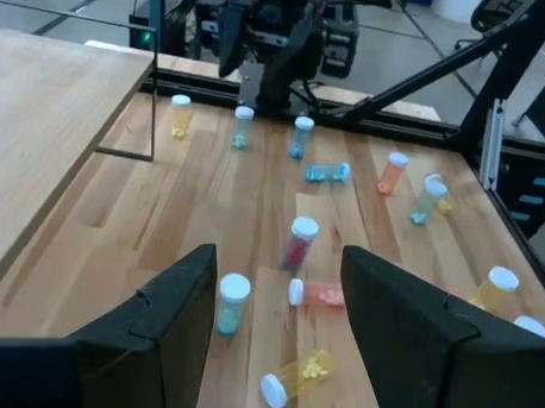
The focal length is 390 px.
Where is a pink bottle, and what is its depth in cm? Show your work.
Position in the image: (398, 158)
Opposite edges: (381, 193), (401, 154)
Size in the image = sqrt((401 - 381)**2 + (193 - 154)**2) = 44 px
Real size ~ 6.5 cm
Depth = focal length * real size / size in the image = 390 * 6.5 / 44 = 57.6 cm
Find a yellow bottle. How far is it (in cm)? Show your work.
Position in the image: (181, 100)
Opposite edges: (182, 95), (182, 138)
Size in the image = 138 - 95 = 43 px
Real size ~ 6.7 cm
Depth = focal length * real size / size in the image = 390 * 6.7 / 43 = 60.8 cm
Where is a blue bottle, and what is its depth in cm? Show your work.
Position in the image: (302, 123)
Opposite edges: (297, 158), (305, 117)
Size in the image = sqrt((305 - 297)**2 + (158 - 117)**2) = 42 px
Real size ~ 6.4 cm
Depth = focal length * real size / size in the image = 390 * 6.4 / 42 = 59.4 cm
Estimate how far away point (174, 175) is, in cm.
52.1
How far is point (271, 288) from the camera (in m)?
0.408
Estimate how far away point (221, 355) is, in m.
0.343
